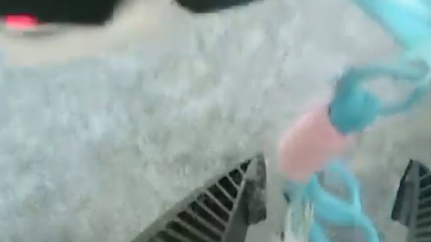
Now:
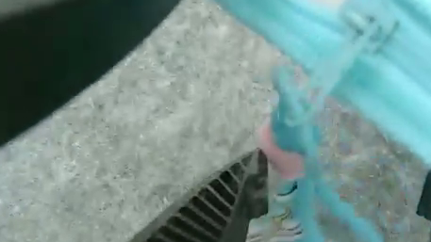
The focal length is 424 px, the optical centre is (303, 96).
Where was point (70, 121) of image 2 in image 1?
[108, 84]
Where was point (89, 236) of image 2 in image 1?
[112, 191]
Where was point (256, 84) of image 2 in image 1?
[282, 86]
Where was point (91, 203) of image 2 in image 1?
[119, 162]
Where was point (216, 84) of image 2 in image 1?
[247, 79]
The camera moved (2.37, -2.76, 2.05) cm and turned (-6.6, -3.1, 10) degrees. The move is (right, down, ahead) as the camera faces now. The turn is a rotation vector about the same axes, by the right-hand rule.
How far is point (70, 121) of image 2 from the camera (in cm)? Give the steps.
Same point in image 1: (108, 84)
Lens distortion: small
Without the rotation = (108, 84) rotated by (6.6, 3.1, -10) degrees = (131, 67)
Parallax in x = 131 − 70 = 61 px
Pixels from centre = 131 − 303 = -172 px
Depth = (focal length × move right − pixels from centre × move ahead) / parallax = (424 × 2.37 − (-172) × 2.05) / 61 = (1004.88 − (-352.6)) / 61 = 1357.48 / 61 = 22.3 cm
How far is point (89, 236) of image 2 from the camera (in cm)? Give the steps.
Same point in image 1: (112, 191)
Lens distortion: small
Without the rotation = (112, 191) rotated by (6.6, 3.1, -10) degrees = (157, 168)
Parallax in x = 157 − 89 = 68 px
Pixels from centre = 157 − 303 = -146 px
Depth = (focal length × move right − pixels from centre × move ahead) / parallax = (424 × 2.37 − (-146) × 2.05) / 68 = (1004.88 − (-299.3)) / 68 = 1304.18 / 68 = 19.2 cm
